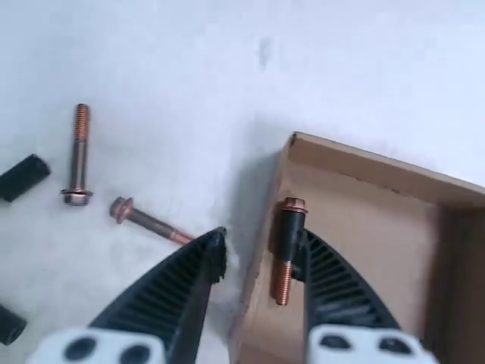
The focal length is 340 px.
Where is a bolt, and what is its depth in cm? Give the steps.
Position in the image: (76, 196)
Endpoints: (76, 106), (76, 205)
Span in the image = 205 - 106 = 99 px
Actual span ~ 7.0 cm
Depth = focal length * actual span / span in the image = 340 * 7.0 / 99 = 24.0 cm
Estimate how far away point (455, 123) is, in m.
0.268
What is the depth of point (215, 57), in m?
0.259
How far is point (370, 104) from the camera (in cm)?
26.4
